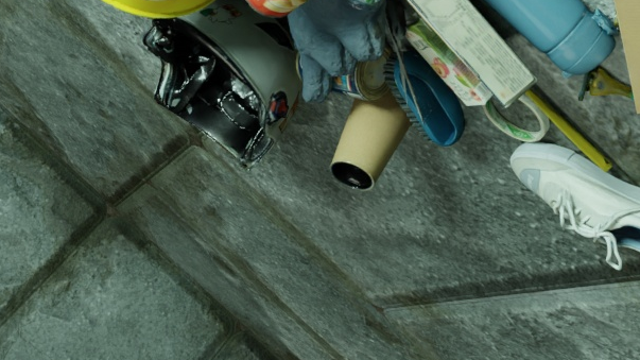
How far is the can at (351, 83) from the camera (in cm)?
123.4
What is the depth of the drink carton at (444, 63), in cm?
109.4
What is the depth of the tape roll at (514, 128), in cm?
113.3
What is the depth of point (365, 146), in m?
1.214
